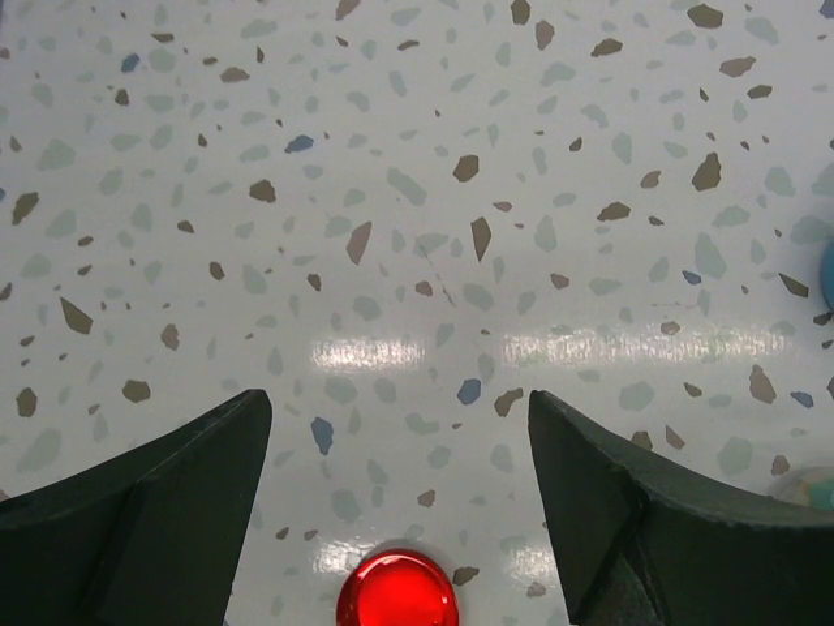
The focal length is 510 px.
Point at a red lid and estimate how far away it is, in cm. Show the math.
Position in the image: (398, 587)
Endpoints: (343, 588), (451, 588)
Size in the image = 451 − 343 = 108 px
Actual size ≈ 5.7 cm
Distance from the camera = focal length × actual size / size in the image = 510 × 5.7 / 108 = 26.9 cm
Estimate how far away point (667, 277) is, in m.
0.287
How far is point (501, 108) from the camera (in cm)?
31.6
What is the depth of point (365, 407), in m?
0.295
